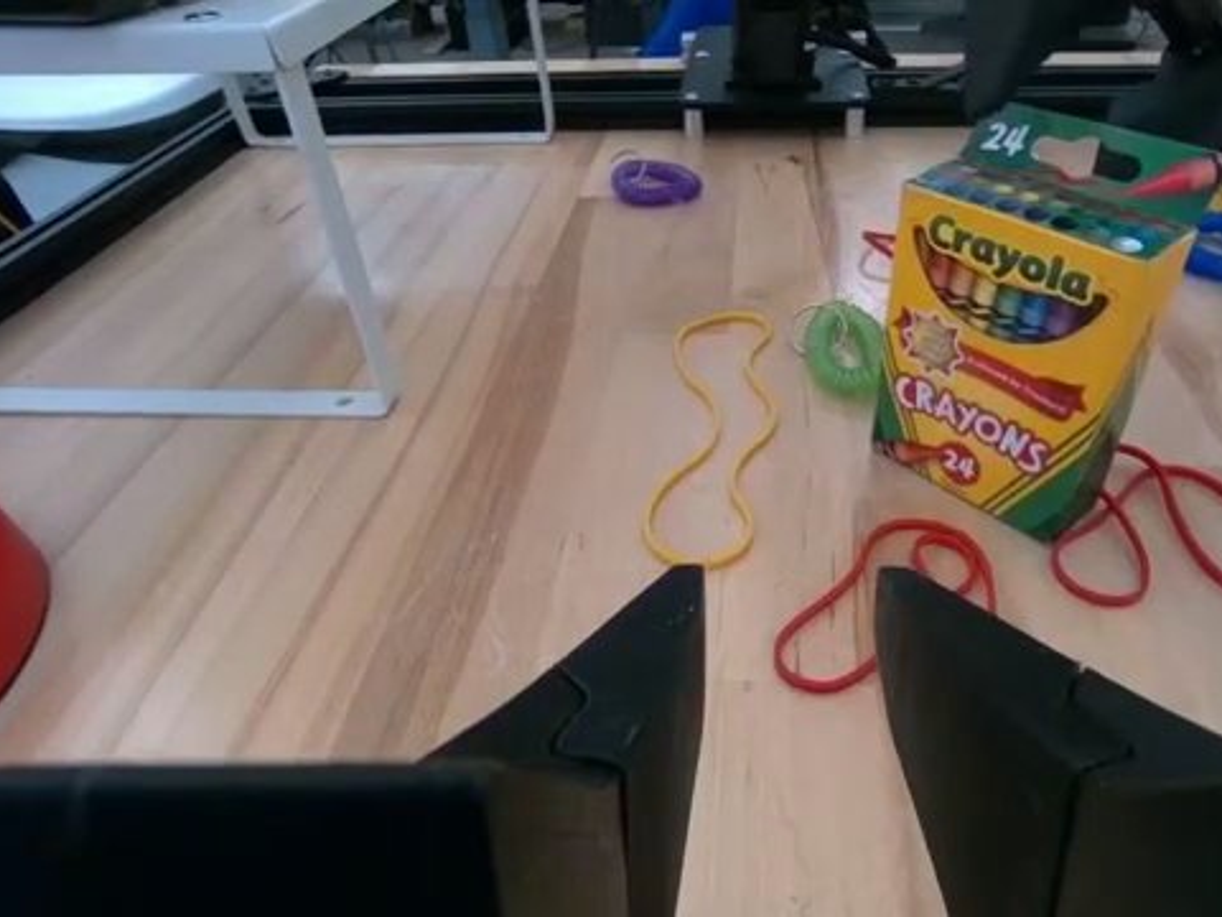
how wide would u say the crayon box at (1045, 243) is 7.4 centimetres.
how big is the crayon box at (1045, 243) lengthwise 11.5 centimetres.
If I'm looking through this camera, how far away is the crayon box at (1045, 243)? 20.9 centimetres.
